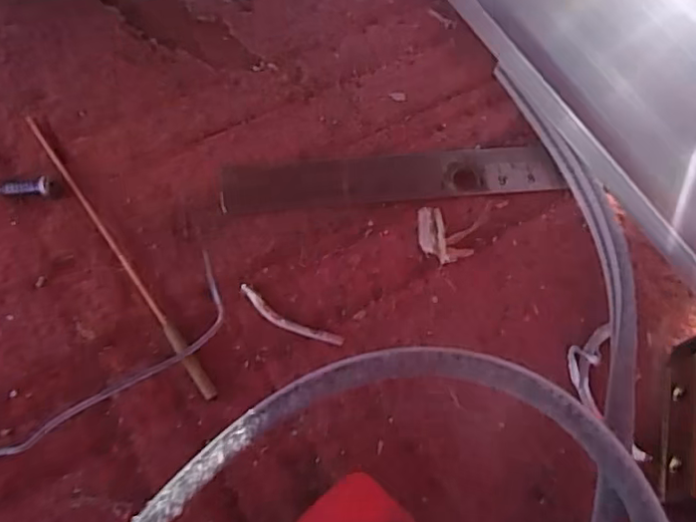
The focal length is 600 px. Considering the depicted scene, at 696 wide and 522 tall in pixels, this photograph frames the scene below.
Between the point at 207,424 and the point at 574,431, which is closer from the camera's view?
the point at 574,431

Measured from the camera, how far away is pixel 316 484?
155mm

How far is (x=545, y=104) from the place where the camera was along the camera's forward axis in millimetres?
198

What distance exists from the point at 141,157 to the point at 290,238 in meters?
0.055

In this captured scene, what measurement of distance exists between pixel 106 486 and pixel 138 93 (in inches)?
4.87

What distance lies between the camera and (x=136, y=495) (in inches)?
5.85

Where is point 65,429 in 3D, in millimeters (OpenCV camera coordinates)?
(-73, 43, 154)

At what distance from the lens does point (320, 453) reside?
0.158 metres

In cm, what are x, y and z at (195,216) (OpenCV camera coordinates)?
(-4.7, -1.4, 18.4)

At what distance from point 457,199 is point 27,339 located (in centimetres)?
13.2

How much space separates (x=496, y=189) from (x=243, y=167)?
0.082 m

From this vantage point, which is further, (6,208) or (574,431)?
(6,208)

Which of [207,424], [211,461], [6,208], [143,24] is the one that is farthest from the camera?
[143,24]

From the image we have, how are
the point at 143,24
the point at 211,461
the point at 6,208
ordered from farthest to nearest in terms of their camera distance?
the point at 143,24
the point at 6,208
the point at 211,461

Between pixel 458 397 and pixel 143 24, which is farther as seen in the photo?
pixel 143 24

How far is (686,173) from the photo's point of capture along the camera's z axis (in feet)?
0.562

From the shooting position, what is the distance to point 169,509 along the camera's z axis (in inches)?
4.79

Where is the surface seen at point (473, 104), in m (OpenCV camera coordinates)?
(0.044, -0.055, 0.211)

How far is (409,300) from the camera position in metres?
0.176

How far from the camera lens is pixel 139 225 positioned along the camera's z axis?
0.594ft

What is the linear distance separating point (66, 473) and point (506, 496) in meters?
0.112

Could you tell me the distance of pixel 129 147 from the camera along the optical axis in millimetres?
192
